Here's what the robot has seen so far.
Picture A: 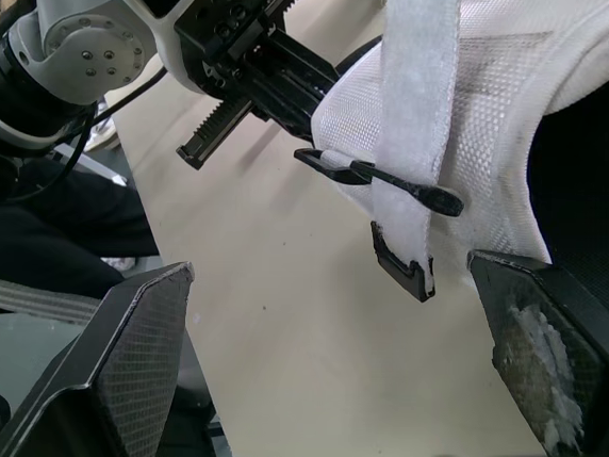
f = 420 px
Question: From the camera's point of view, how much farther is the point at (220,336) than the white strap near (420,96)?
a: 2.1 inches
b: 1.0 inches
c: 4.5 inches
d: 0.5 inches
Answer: c

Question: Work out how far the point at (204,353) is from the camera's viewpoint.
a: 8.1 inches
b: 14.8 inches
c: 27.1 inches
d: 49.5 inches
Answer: a

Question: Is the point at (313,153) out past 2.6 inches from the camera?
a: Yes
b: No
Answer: a

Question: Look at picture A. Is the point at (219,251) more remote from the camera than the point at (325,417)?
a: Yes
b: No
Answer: a

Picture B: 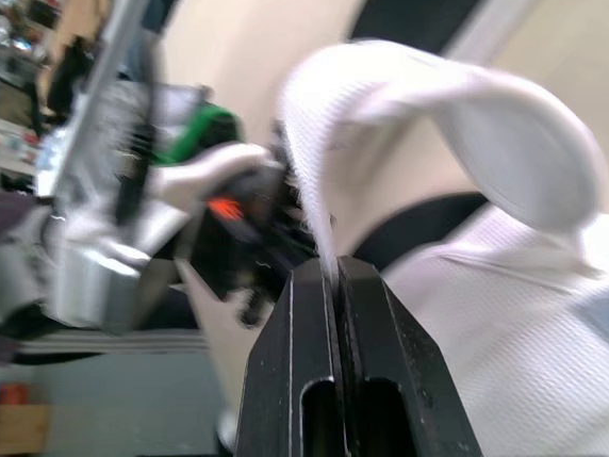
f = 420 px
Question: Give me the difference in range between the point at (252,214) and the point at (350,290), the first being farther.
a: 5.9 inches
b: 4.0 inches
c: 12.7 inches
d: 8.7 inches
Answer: b

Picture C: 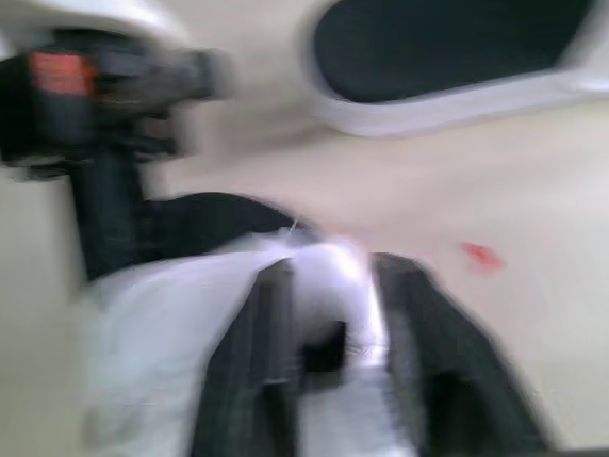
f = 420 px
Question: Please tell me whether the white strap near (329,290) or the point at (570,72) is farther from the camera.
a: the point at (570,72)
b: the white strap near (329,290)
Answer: a

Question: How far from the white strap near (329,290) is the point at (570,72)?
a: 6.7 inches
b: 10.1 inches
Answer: a

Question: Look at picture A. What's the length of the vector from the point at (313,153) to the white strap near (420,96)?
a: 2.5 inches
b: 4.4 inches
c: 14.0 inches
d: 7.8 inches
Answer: a

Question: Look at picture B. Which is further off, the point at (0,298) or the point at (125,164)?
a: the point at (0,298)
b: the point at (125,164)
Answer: a

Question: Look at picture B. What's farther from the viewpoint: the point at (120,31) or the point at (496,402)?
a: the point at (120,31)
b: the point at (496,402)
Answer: a

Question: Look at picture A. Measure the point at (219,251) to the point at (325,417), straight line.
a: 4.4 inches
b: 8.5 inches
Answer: a

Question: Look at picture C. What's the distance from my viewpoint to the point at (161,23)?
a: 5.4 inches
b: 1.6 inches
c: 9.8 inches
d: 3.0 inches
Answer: a

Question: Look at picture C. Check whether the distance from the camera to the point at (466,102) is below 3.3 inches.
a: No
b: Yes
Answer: a

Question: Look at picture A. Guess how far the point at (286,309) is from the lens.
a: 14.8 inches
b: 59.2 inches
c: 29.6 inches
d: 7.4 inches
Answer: d

